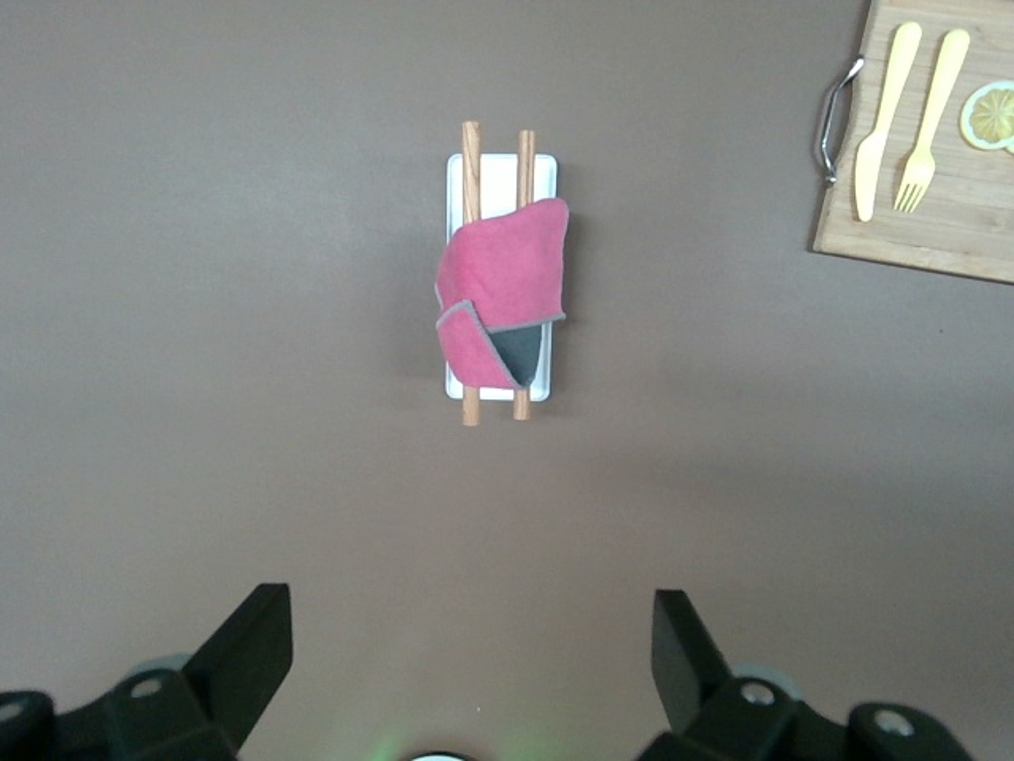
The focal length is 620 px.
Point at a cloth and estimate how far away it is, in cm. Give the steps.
Location: (501, 265)
Edge pixels: (495, 388), (503, 215)
Apparent size = √((503 - 495)² + (388 - 215)²) = 173 px
Real size ≈ 13.8 cm
Depth = focal length × real size / apparent size = 620 × 13.8 / 173 = 49.5 cm
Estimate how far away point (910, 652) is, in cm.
66.4
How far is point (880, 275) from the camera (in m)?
0.605
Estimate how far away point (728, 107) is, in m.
0.587
